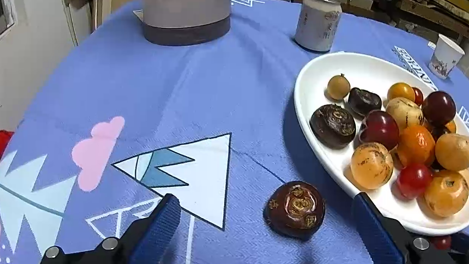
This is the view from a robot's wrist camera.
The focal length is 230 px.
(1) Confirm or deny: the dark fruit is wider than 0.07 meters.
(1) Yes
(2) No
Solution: (2)
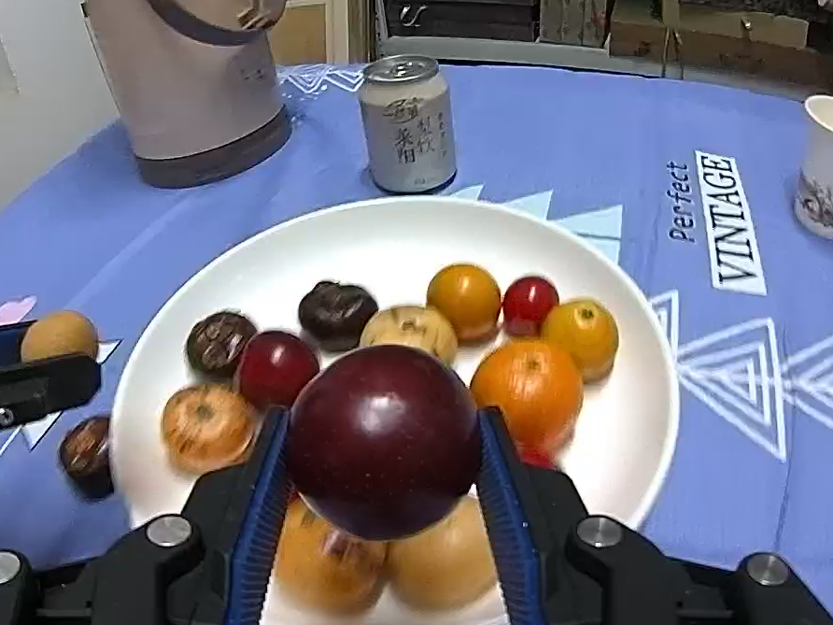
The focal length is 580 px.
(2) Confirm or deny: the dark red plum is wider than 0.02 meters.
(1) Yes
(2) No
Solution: (1)
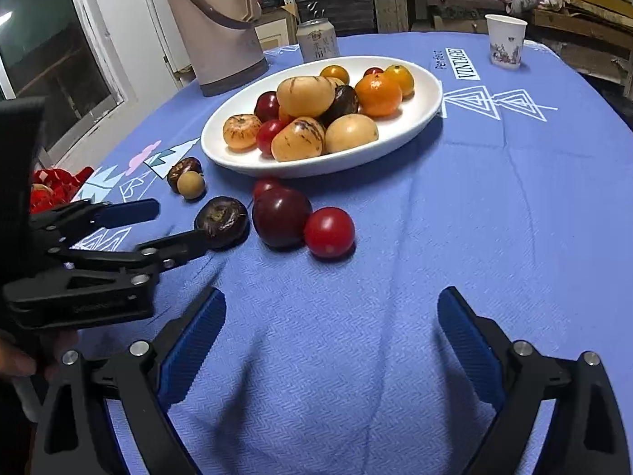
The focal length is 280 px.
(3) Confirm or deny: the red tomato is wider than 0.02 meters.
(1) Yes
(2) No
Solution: (1)
